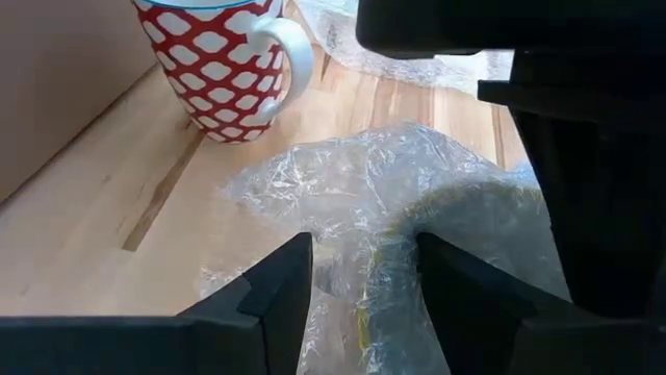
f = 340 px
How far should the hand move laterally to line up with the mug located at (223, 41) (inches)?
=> Left: 2.7 in.
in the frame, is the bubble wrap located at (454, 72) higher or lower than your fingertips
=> Higher.
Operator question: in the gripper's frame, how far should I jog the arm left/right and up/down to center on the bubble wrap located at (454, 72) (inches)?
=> Right: 3.9 in / up: 2.1 in.
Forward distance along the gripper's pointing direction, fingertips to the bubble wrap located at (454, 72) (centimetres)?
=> Roughly 23.6 cm.
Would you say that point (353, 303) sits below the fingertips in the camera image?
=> Yes.
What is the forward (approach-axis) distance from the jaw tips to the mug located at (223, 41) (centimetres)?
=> Roughly 9.4 cm.
